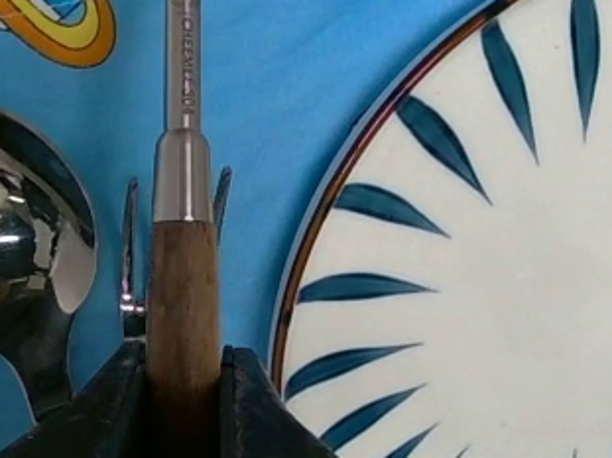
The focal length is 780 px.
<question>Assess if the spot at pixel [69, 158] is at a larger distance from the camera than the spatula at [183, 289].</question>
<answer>yes</answer>
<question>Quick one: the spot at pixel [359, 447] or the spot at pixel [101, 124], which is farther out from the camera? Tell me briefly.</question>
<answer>Looks like the spot at pixel [359, 447].</answer>
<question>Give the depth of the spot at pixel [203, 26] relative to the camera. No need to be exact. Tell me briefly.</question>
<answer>The depth is 169 mm.</answer>
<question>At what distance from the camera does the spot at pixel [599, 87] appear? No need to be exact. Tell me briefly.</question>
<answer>I'd say 210 mm.</answer>
